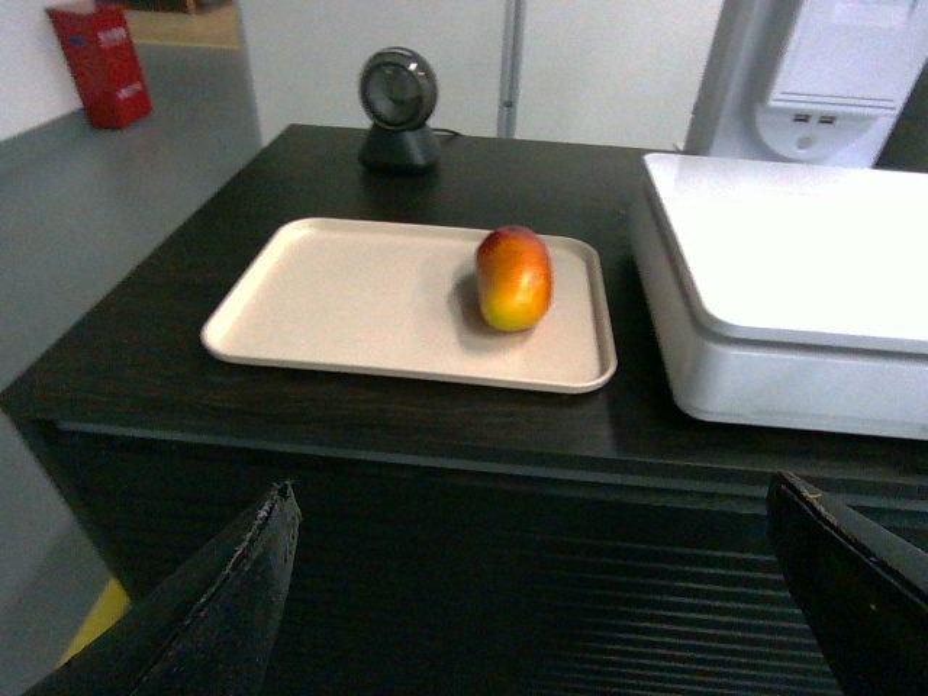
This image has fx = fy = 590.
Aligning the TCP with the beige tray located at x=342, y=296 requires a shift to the left.
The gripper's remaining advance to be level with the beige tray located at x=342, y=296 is 38.0 centimetres.
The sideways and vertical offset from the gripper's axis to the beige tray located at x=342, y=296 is 12.1 centimetres to the left and 13.4 centimetres down.
